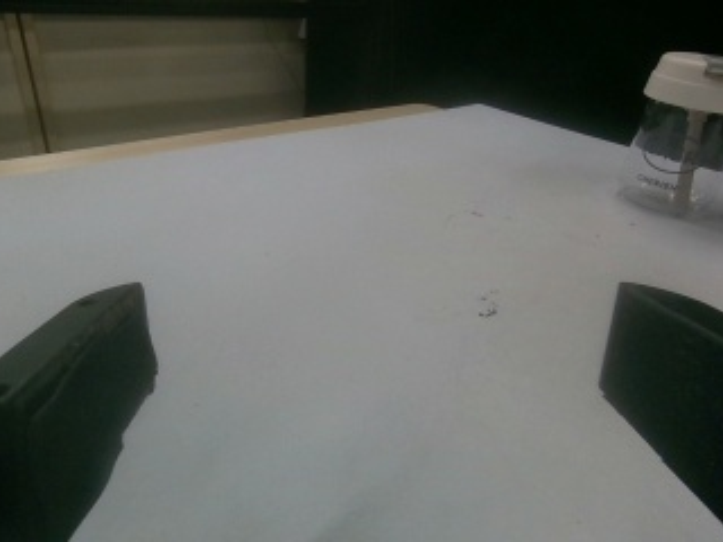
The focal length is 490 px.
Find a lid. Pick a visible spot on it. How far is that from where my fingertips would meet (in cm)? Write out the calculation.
Where the fingertips would meet: at (367, 303), depth ≈ 11.4 cm
Lid: at (699, 82), depth ≈ 34.4 cm
Ahead = object depth - fingertip depth = 34.4 - 11.4 = 23.0 cm
Right of the fingertips ≈ 25.5 cm
Down from the fingertips ≈ -14.1 cm
Distance = √(ahead² + right² + down²) = √(23.0² + 25.5² + (-14.1)²) = 37.1 cm
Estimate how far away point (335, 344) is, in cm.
23.2
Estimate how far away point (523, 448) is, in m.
0.189
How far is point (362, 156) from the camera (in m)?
0.461
